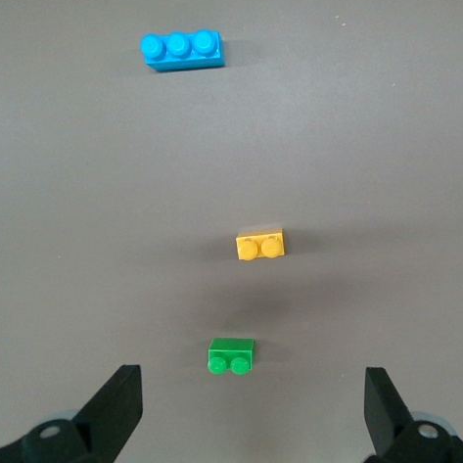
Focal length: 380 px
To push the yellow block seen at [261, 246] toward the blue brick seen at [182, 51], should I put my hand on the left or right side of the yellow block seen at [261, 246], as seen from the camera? Right
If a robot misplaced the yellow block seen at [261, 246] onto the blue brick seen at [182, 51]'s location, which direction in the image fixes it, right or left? Right
